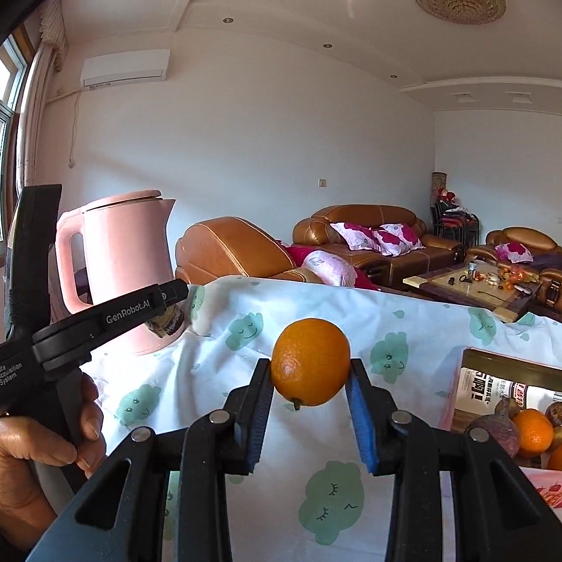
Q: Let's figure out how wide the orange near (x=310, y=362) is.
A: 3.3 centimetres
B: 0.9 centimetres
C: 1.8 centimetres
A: A
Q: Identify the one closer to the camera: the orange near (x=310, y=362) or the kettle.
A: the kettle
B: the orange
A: B
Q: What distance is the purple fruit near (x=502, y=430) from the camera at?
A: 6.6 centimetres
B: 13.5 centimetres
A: B
